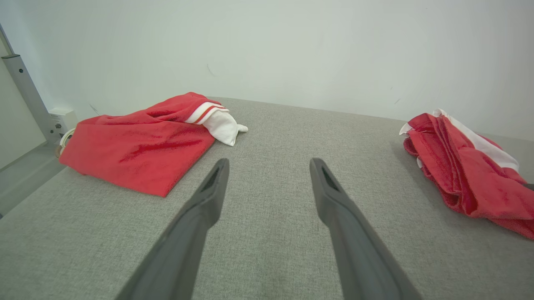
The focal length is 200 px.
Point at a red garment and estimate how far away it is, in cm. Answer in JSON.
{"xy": [142, 142], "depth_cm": 22.0}
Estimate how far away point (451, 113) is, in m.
0.585
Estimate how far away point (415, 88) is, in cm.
56.3
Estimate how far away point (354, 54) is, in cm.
53.5
